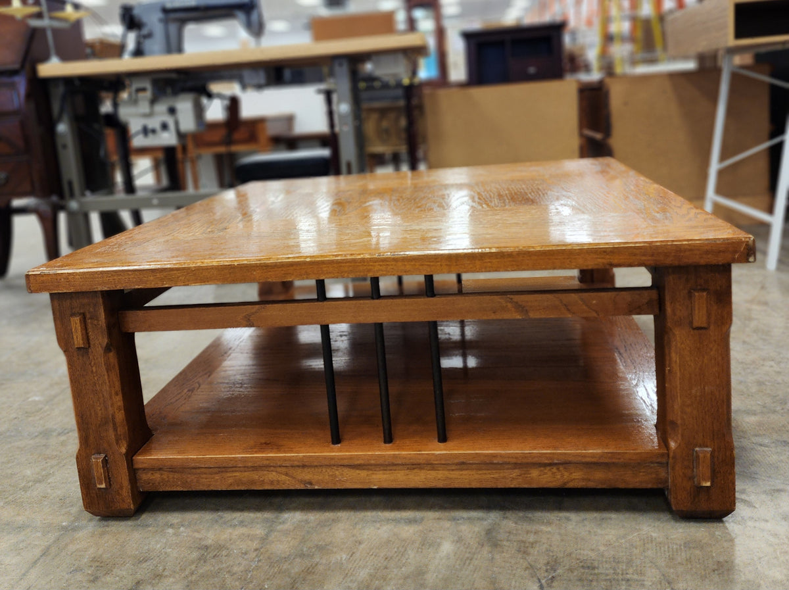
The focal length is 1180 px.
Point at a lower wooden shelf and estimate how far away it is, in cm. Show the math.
Pixel: (488, 412)
Opposite edges: (149, 419), (654, 400)
Size in the image = sqrt((654 - 149)^2 + (419 - 400)^2) = 505 px
Physical size ≈ 83.2 cm
Depth = focal length * physical size / size in the image = 1180 * 83.2 / 505 = 194.4 cm
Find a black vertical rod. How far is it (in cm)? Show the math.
Pixel: (435, 364)
Opposite edges: (427, 274), (442, 442)
Size in the image = sqrt((442 - 427)^2 + (442 - 274)^2) = 169 px
Physical size ≈ 25.8 cm
Depth = focal length * physical size / size in the image = 1180 * 25.8 / 169 = 180.1 cm
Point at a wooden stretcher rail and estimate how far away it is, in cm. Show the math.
Pixel: (395, 311)
Opposite edges: (123, 319), (655, 299)
Size in the image = sqrt((655 - 123)^2 + (319 - 299)^2) = 532 px
Physical size ≈ 79.1 cm
Depth = focal length * physical size / size in the image = 1180 * 79.1 / 532 = 175.4 cm
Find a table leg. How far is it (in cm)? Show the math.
Pixel: (695, 388)
Opposite edges: (689, 268), (701, 516)
Size in the image = sqrt((701 - 689)^2 + (516 - 268)^2) = 248 px
Physical size ≈ 35.9 cm
Depth = focal length * physical size / size in the image = 1180 * 35.9 / 248 = 170.8 cm
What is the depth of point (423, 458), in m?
1.79
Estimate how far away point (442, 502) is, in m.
1.85
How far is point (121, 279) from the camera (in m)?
1.74
